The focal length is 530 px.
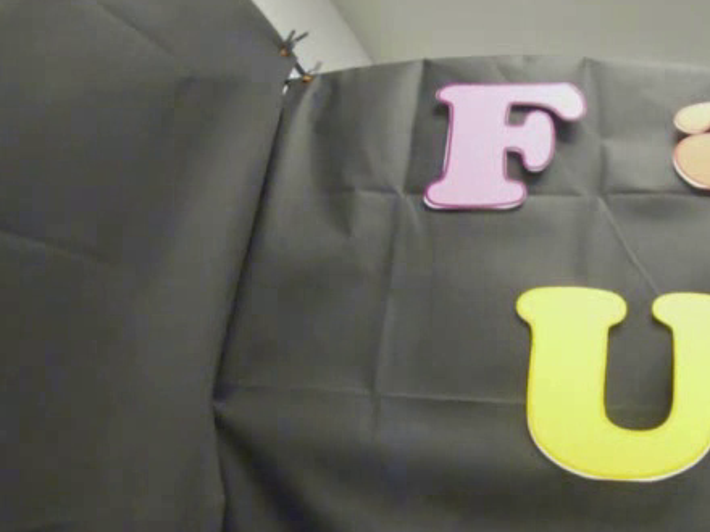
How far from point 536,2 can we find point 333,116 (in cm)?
167.3

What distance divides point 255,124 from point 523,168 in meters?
0.552

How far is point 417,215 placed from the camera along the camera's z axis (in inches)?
37.46

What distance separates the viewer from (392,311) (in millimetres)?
864

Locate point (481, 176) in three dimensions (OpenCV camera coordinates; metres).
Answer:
(0.229, -0.199, 0.951)

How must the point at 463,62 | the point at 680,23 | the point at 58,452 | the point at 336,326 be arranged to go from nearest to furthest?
the point at 58,452, the point at 336,326, the point at 463,62, the point at 680,23

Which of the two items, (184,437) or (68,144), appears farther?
(184,437)

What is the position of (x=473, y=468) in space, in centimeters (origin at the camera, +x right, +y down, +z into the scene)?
(17.1, 33.7, 69.1)

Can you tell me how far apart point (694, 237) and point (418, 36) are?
2.307 meters

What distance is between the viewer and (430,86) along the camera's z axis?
1.100 m

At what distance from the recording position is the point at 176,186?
84.3 cm

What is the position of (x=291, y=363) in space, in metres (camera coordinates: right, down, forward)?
(-0.111, 0.184, 0.865)

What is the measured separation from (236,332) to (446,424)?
422 mm

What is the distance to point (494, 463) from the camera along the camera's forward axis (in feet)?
2.249

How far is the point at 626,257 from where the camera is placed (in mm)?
787

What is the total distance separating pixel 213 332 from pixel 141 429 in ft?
0.793

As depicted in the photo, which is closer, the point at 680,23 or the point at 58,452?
the point at 58,452

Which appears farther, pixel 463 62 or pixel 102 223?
pixel 463 62

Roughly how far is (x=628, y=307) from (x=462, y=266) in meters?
0.289

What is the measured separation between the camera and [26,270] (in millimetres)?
573

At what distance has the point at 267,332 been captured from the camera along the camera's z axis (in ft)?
2.963

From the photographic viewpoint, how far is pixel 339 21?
2.514 metres

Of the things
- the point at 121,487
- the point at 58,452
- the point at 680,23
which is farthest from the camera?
the point at 680,23
